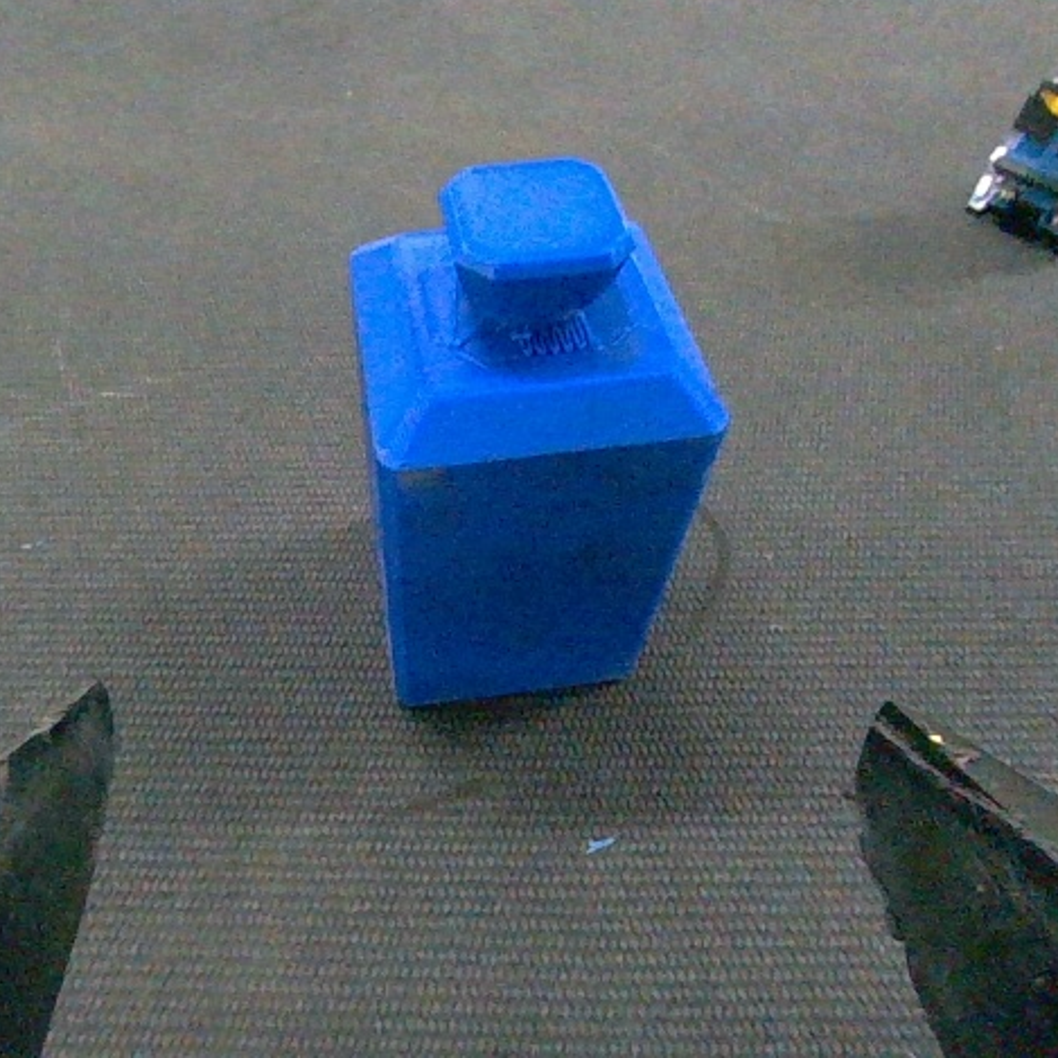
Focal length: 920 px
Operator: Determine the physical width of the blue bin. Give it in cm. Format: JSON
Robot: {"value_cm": 4.7}
